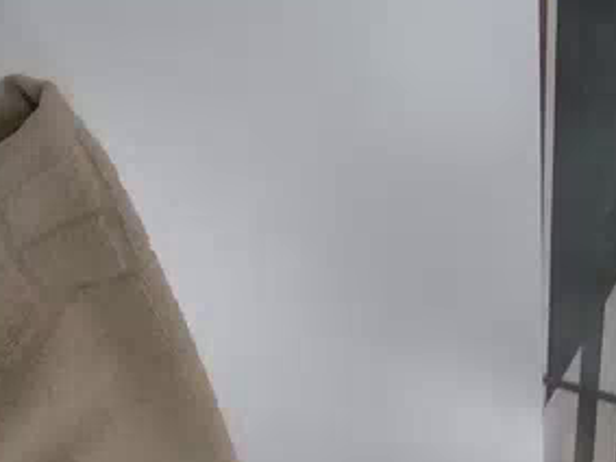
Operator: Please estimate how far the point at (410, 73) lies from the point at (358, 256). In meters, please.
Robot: Best guess: 0.102 m.
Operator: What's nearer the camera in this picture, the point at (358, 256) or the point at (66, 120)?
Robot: The point at (66, 120), by the look of it.
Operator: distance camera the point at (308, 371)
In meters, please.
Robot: Roughly 0.441 m from the viewpoint.
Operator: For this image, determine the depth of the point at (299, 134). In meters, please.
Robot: Roughly 0.391 m.
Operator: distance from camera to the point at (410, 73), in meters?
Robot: It's 0.471 m away.
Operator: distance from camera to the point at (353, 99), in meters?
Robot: I'd say 0.427 m.
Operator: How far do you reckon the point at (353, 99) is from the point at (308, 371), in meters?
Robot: Approximately 0.139 m.
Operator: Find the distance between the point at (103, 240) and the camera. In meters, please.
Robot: 0.284 m.
